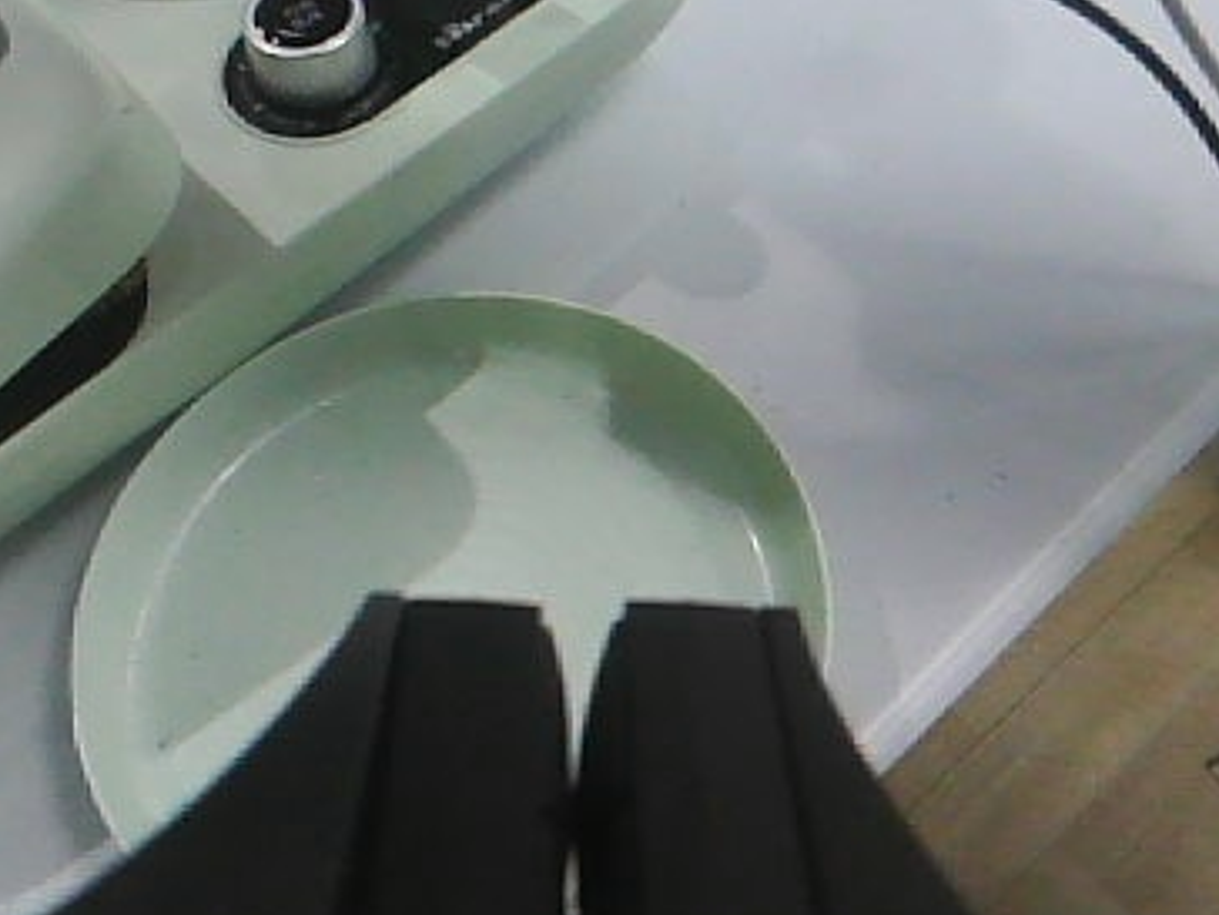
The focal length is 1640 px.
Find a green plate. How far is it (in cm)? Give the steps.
Location: (490, 447)
Opposite edges: (79, 623), (766, 432)
Apparent size = sqrt((766 - 79)^2 + (623 - 432)^2) = 713 px
True size ≈ 17.7 cm
Distance = focal length * true size / apparent size = 1640 * 17.7 / 713 = 40.7 cm
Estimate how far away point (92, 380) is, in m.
0.394
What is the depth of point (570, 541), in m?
0.423
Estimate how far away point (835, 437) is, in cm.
44.4
